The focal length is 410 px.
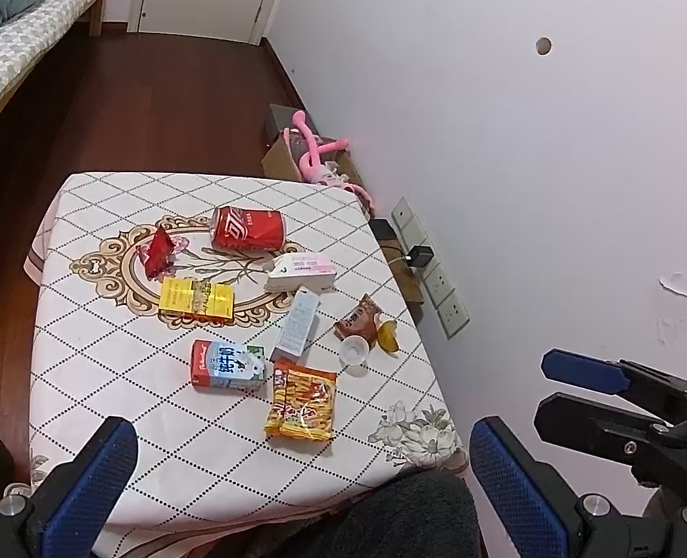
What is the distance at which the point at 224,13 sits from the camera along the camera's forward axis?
214.2 cm

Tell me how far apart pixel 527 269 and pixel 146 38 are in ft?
8.155

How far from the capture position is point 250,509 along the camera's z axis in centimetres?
38.1

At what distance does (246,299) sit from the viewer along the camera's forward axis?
0.554 m

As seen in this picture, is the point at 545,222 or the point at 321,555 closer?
the point at 321,555

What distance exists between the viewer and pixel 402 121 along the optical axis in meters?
1.186

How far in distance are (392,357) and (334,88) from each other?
133.2 centimetres

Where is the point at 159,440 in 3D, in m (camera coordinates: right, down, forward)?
(-0.199, 0.177, 0.383)

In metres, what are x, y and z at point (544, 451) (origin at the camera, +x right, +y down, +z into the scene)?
(0.461, 0.375, 0.764)

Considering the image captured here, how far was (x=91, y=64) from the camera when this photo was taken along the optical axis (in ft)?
5.192

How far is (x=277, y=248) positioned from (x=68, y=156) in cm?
109.3

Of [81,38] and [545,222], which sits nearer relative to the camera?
[545,222]

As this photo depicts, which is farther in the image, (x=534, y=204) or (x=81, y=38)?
(x=81, y=38)

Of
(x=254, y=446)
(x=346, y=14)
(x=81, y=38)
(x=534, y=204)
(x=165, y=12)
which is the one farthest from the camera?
(x=165, y=12)

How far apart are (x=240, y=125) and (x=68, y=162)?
77.5 centimetres

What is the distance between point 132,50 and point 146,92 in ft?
1.940

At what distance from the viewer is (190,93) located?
170.1 cm

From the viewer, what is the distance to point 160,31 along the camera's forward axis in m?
2.075

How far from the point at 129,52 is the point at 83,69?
36.9 cm

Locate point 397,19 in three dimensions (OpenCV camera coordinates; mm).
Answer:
(207, -892, 1174)

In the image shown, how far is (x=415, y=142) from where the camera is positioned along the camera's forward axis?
1141mm

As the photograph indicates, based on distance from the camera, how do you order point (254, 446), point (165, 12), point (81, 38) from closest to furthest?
point (254, 446)
point (81, 38)
point (165, 12)

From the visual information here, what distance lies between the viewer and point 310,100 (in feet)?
5.782
